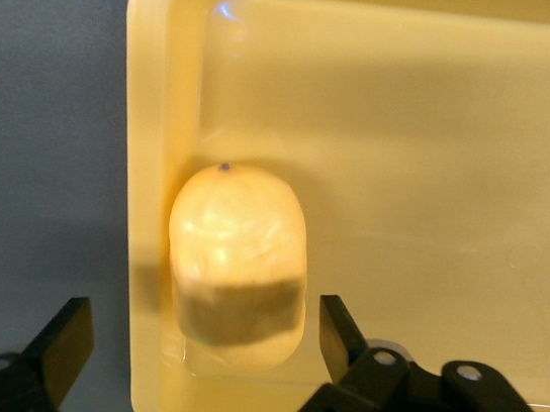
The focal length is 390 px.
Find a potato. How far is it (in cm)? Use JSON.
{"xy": [237, 267], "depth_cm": 14.8}
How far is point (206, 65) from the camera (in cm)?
16.3
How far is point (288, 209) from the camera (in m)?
0.151
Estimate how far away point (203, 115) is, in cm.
17.2
